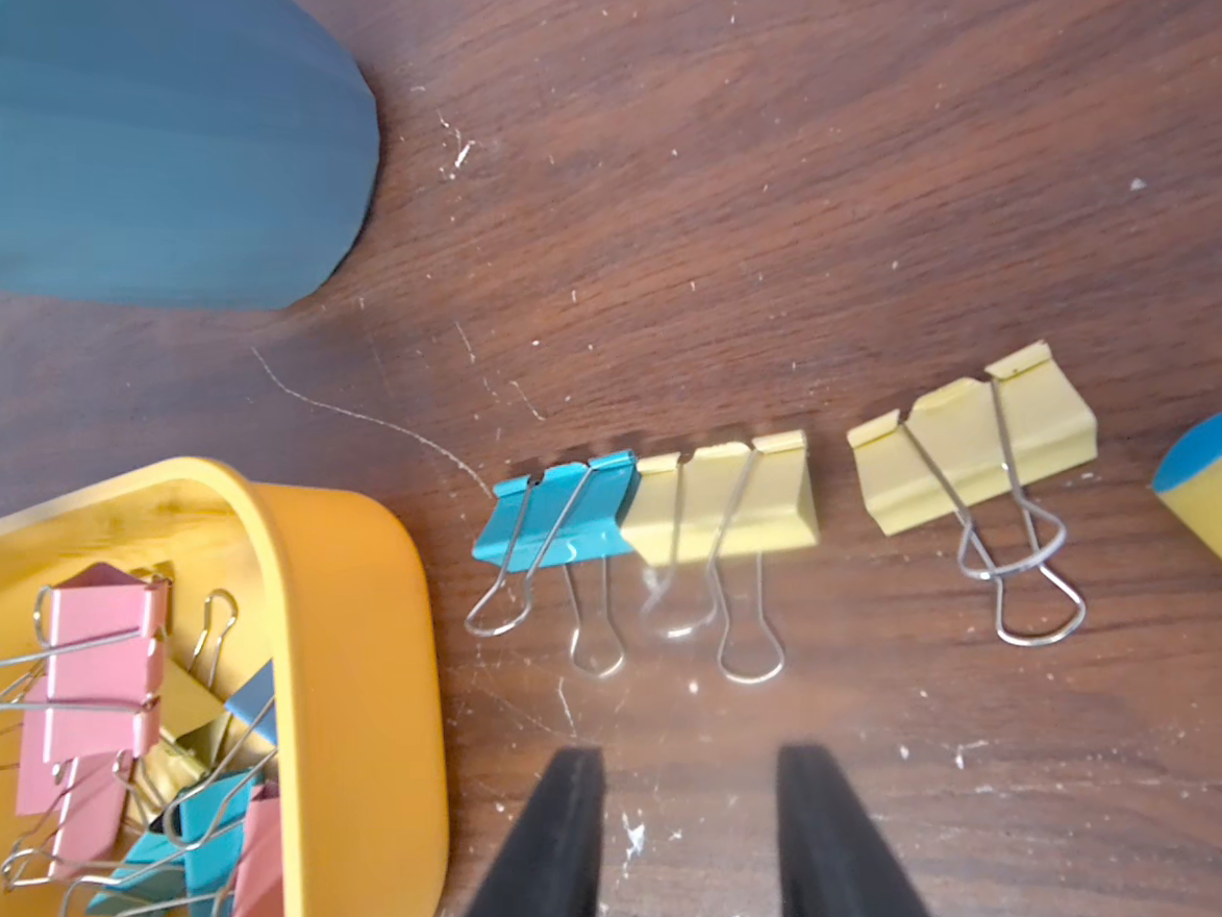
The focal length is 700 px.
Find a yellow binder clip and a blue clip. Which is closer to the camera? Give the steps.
Yellow binder clip: at (983, 436), depth ≈ 16.2 cm
Blue clip: at (532, 501), depth ≈ 21.7 cm
Compare the depths: 16.2 < 21.7
Closer to the camera: yellow binder clip
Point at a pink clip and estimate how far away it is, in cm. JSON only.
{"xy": [101, 605], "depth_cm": 25.2}
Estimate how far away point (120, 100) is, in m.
0.185
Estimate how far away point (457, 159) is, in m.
0.260
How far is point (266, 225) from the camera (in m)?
0.239
